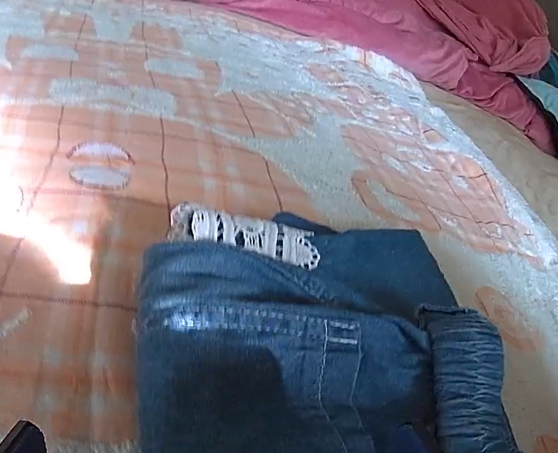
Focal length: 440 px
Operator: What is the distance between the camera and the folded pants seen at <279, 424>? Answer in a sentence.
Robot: Seen from the camera, the folded pants seen at <279, 424> lies at a depth of 0.131 m.
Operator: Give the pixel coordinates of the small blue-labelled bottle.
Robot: I can't find the small blue-labelled bottle in this picture.
